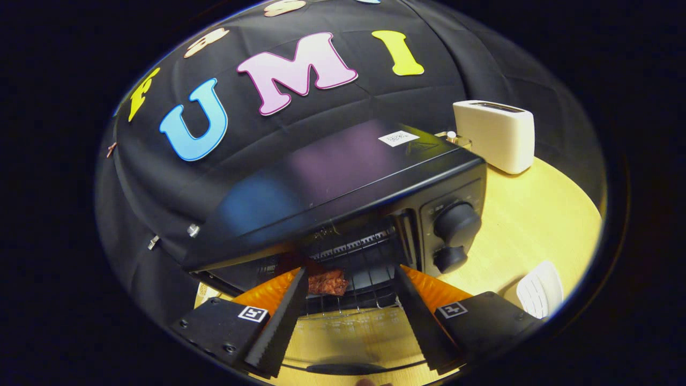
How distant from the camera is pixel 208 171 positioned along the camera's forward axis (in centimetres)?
49.8

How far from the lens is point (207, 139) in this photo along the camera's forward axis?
435mm

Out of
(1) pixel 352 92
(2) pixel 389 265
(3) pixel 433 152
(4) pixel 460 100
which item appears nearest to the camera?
(3) pixel 433 152

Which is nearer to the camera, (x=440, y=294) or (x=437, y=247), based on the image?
(x=440, y=294)

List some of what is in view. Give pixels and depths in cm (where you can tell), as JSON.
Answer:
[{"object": "cream pop-up toaster", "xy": [496, 134]}, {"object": "white lid", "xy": [451, 134]}, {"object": "wooden table", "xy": [536, 225]}, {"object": "black toaster oven", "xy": [343, 182], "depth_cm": 12.1}, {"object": "wire rack", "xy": [370, 279]}]

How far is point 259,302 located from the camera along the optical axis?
8.1cm

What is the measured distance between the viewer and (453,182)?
0.287 ft

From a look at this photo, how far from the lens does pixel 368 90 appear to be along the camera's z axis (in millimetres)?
478

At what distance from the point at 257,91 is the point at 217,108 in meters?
0.158

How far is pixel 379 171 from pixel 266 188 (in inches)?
4.92

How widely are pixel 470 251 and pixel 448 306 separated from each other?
7.50 inches

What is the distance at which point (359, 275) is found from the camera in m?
0.236

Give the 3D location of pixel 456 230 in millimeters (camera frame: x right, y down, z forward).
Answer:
(71, 23, 98)

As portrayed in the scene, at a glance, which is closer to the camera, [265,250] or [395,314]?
[265,250]

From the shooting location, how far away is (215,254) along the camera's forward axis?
0.366 feet

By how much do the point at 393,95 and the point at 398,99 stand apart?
27mm

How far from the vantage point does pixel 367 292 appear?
0.210 m

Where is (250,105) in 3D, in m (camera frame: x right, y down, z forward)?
(-0.319, -0.354, 0.425)
